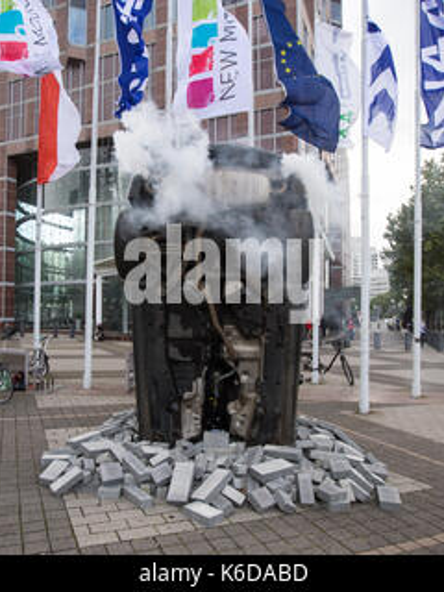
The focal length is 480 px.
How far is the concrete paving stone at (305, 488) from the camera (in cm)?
457.0
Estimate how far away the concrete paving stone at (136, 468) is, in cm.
481.1
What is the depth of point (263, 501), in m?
4.391
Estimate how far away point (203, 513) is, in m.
4.133
